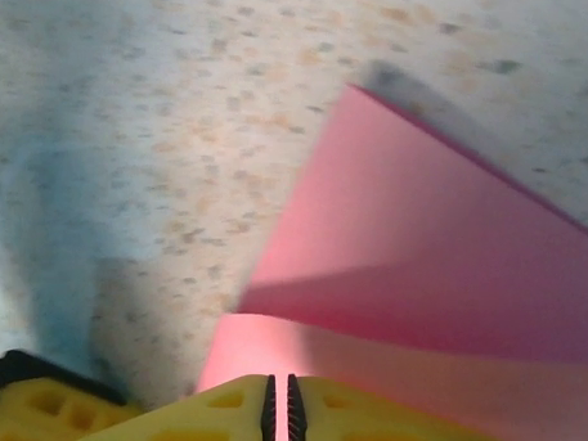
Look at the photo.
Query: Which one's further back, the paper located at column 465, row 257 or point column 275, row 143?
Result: It would be point column 275, row 143.
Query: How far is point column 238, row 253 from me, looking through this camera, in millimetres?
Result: The depth is 124 millimetres.
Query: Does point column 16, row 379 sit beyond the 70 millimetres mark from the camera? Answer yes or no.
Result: Yes.
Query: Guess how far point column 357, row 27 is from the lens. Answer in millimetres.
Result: About 96 millimetres.
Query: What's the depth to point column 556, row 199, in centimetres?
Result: I'd estimate 8.1 centimetres.
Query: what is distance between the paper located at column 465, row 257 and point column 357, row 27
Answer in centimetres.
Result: Just about 4.7 centimetres.
